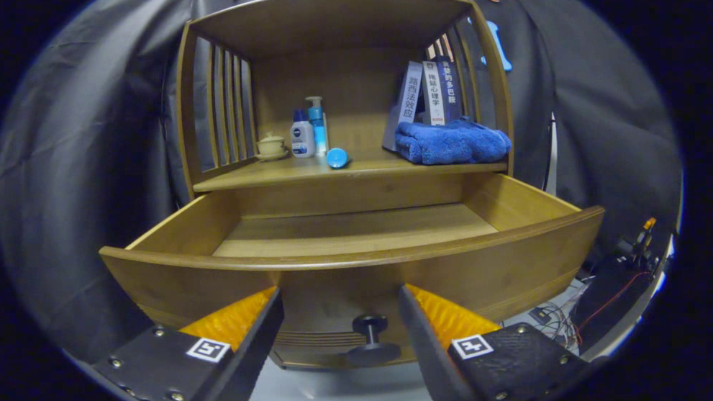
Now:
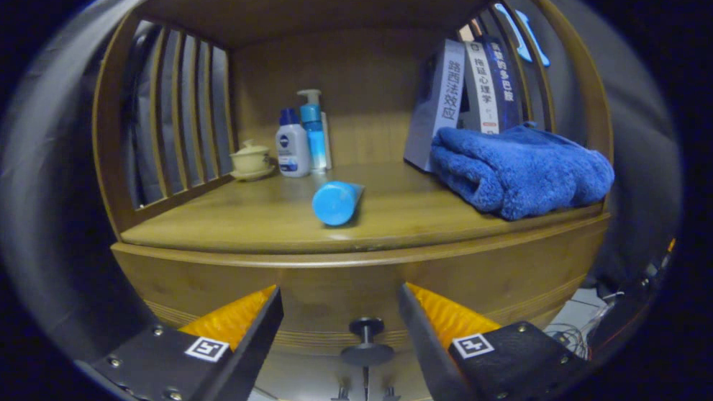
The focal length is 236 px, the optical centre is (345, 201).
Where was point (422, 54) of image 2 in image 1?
[397, 69]
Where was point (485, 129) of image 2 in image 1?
[434, 122]
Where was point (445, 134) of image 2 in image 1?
[401, 126]
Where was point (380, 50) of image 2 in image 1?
[366, 66]
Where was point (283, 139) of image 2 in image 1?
[296, 131]
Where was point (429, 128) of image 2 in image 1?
[395, 123]
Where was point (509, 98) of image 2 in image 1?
[452, 101]
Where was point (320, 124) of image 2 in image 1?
[322, 121]
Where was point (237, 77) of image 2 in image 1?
[257, 83]
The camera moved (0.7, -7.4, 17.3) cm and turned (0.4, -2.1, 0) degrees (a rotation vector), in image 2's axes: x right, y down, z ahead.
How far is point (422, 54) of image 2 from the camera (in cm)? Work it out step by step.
In image 1: (397, 69)
Lens distortion: too large to triangulate
Estimated depth ≈ 39.1 cm
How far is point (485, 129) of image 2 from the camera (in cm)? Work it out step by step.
In image 1: (434, 122)
Lens distortion: too large to triangulate
Estimated depth ≈ 28.7 cm
